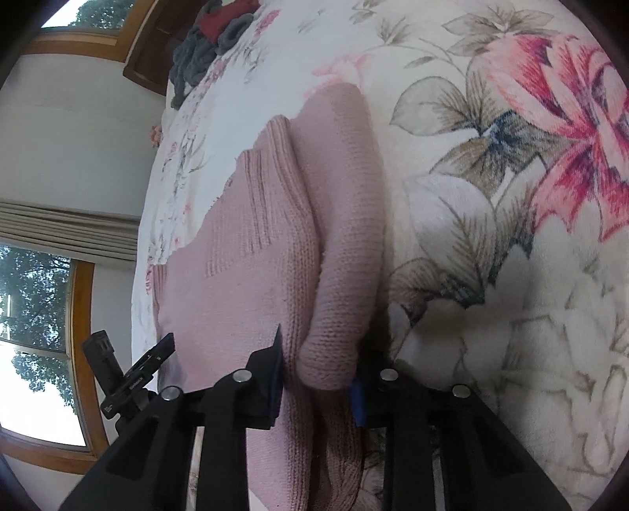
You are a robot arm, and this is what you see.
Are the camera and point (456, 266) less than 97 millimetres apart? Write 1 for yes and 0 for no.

1

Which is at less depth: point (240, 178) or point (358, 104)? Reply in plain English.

Depth-wise, of point (240, 178) and point (358, 104), the nearer is point (358, 104).

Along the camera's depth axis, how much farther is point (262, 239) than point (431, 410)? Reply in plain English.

The depth of point (262, 239) minus the depth of point (431, 410) comes out to 83 millimetres.

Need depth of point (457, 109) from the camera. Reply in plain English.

Measured from the camera, point (457, 109) is 69 millimetres away.

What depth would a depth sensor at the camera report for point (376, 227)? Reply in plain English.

The photo places point (376, 227) at a depth of 93 millimetres.

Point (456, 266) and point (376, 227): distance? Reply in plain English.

Between point (456, 266) and point (376, 227), the distance is 35 millimetres.

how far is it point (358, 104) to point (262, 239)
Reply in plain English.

Measured in 3D, the distance from point (358, 104) to point (262, 239) is 96 millimetres.

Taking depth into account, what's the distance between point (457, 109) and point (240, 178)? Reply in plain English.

Measured in 3D, the distance from point (457, 109) to point (240, 178) is 148 millimetres.

